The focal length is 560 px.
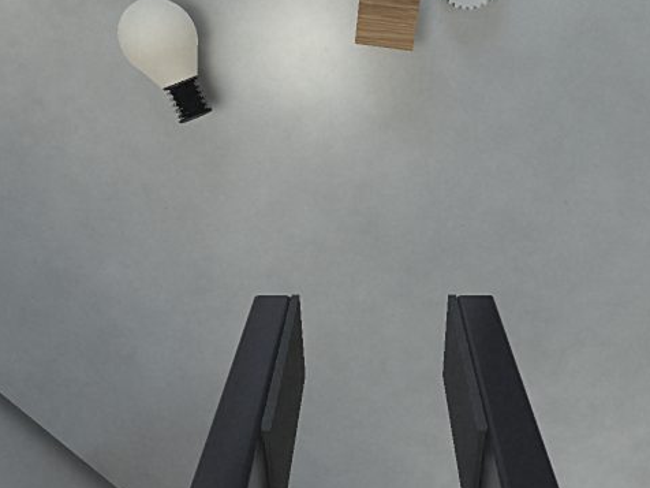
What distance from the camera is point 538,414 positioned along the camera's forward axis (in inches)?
19.94

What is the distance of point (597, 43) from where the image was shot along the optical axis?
371mm

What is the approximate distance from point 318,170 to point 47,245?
244 millimetres

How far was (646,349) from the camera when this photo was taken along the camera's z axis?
18.30 inches

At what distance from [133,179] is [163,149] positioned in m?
0.038

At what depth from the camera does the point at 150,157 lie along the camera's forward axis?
44.9cm

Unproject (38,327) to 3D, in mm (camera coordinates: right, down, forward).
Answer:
(-257, 75, 531)

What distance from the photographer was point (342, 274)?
18.53 inches

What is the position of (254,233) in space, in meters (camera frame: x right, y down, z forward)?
(-0.057, -0.009, 0.465)

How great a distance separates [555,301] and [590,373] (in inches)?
3.28

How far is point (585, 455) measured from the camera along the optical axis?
0.520 m

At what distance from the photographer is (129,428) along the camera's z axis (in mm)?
570

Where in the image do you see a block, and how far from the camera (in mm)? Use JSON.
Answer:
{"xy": [387, 15], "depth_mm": 348}

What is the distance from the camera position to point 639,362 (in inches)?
18.55

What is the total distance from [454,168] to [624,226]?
0.144 meters

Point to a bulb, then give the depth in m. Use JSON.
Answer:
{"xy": [164, 51], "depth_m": 0.367}
